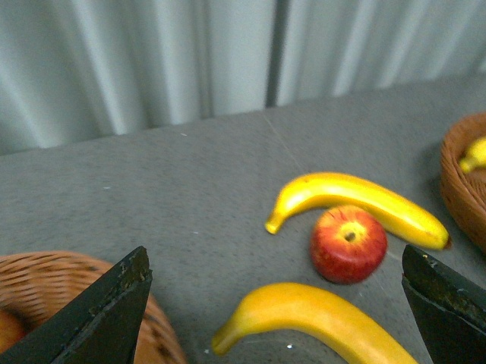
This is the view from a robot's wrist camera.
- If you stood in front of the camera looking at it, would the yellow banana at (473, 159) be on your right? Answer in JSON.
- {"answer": "no"}
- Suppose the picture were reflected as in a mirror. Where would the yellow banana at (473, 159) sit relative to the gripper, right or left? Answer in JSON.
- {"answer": "left"}
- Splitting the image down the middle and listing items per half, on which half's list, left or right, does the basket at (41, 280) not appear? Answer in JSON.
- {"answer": "right"}
